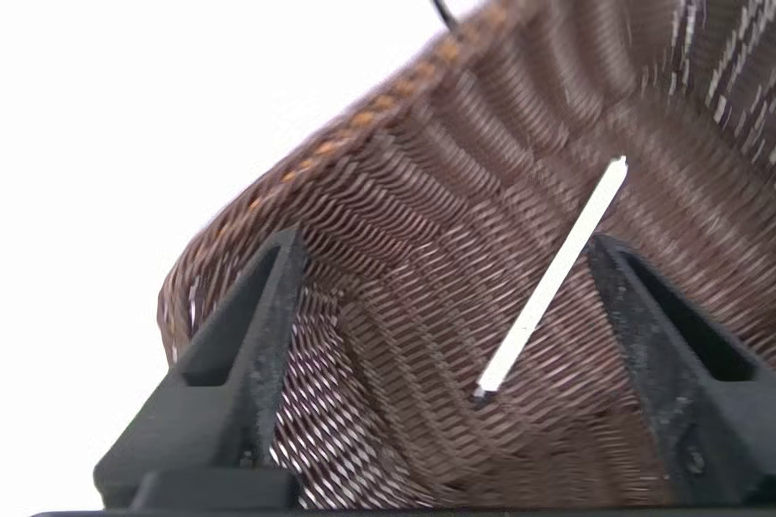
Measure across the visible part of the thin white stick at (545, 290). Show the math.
Real span: about 14.8 cm
Endpoints: (478, 401), (625, 160)
Span in the image = sqrt((625 - 478)^2 + (401 - 160)^2) = 282 px
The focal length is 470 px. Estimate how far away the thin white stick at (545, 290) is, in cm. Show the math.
Depth = focal length * real span / span in the image = 470 * 14.8 / 282 = 24.7 cm
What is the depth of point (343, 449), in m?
0.24
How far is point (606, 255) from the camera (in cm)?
11.6
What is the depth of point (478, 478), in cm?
24.1
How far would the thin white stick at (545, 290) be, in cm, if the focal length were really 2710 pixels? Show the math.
Depth = focal length * real span / span in the image = 2710 * 14.8 / 282 = 142.2 cm
